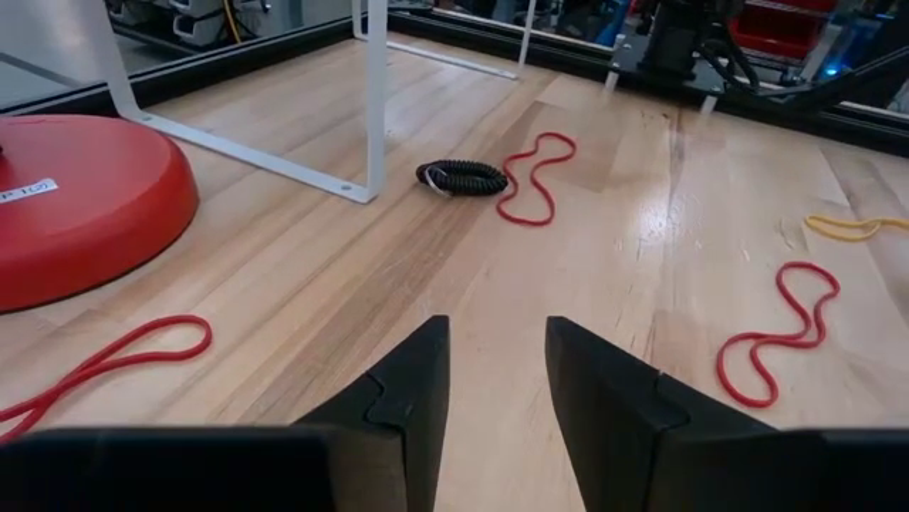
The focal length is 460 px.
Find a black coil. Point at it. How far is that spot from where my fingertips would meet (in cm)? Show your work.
Where the fingertips would meet: pixel (501, 340), depth ≈ 11.0 cm
Black coil: pixel (459, 177), depth ≈ 30.5 cm
Ahead = object depth - fingertip depth = 30.5 - 11.0 = 19.5 cm
Right of the fingertips ≈ -0.9 cm
Down from the fingertips ≈ -7.4 cm
Straight-line distance = √(ahead² + right² + down²) = √(19.5² + (-0.9)² + (-7.4)²) = 20.9 cm
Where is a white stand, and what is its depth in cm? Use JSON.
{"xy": [351, 191], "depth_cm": 28.7}
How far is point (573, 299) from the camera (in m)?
0.237
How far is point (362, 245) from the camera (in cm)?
25.1
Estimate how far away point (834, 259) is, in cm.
29.8
